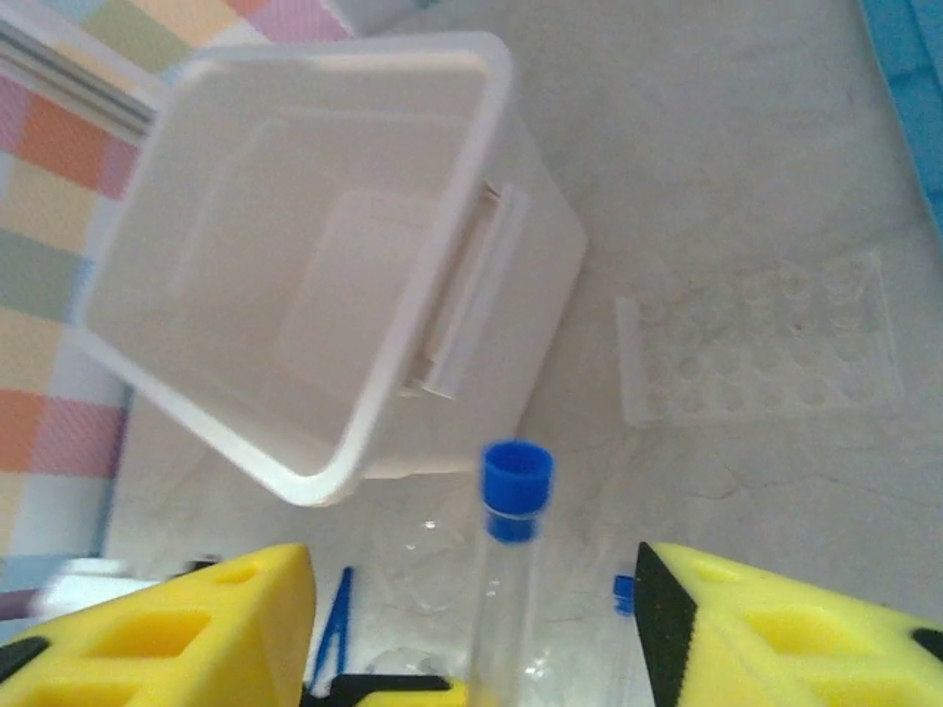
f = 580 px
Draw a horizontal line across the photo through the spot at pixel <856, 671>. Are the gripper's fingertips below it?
no
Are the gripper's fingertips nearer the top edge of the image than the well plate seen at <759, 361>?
no
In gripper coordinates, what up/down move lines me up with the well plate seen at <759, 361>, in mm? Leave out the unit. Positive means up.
-75
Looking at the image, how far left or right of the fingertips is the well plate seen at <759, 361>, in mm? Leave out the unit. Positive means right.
+165
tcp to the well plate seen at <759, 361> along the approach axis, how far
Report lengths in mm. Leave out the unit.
225
